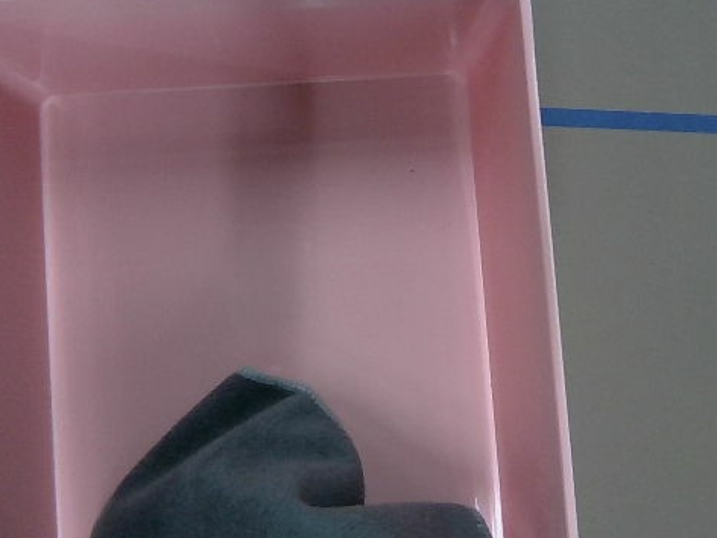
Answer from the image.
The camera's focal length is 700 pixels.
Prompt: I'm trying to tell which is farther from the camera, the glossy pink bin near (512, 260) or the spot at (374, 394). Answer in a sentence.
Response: The spot at (374, 394) sits farther back.

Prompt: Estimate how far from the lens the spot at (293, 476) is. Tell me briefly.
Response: Roughly 32.3 centimeters from the viewpoint.

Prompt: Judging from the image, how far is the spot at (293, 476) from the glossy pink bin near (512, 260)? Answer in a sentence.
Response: The distance is about 13.8 centimeters.

